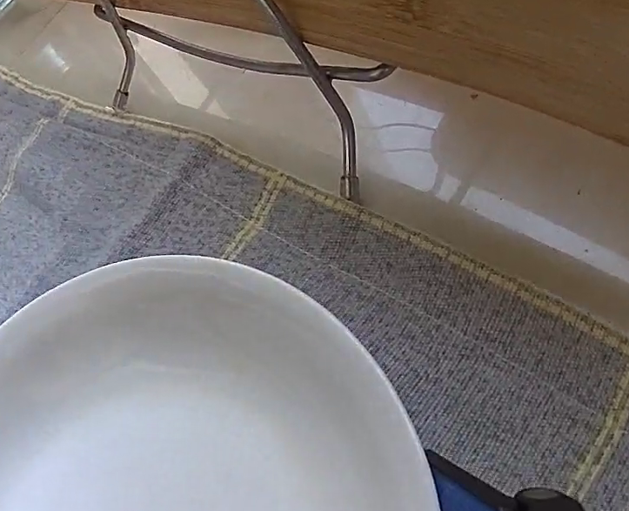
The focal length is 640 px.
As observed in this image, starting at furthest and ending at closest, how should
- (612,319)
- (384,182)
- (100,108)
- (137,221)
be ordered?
(100,108), (137,221), (384,182), (612,319)

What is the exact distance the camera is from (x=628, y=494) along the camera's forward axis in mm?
155

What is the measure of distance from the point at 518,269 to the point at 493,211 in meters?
0.024

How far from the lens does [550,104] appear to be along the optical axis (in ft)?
0.523

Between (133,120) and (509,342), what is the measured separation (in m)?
0.209

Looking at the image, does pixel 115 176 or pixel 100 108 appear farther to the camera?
pixel 100 108

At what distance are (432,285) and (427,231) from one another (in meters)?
0.021

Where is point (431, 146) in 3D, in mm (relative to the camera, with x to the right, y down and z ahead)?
(44, -40, 237)

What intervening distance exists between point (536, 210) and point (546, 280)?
0.027 metres

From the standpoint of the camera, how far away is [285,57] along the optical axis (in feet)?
0.939

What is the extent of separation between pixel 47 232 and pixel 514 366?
8.46 inches

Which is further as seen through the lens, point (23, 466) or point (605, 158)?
point (605, 158)

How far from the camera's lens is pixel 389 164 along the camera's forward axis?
23.9cm

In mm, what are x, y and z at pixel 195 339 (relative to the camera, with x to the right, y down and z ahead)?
(-28, 20, 149)

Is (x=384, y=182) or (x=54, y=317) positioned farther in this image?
(x=384, y=182)

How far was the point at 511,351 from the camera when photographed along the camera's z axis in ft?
0.617

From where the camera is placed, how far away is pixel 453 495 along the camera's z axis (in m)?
0.107

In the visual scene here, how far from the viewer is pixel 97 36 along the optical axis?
0.363m

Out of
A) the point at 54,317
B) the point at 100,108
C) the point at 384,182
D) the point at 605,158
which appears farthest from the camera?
the point at 100,108

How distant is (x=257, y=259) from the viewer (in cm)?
23.7

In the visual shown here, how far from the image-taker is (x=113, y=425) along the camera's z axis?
6.21 inches

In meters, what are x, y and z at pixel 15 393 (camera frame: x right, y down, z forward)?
(-0.082, 0.038, 0.163)

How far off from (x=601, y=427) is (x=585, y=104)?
0.287ft
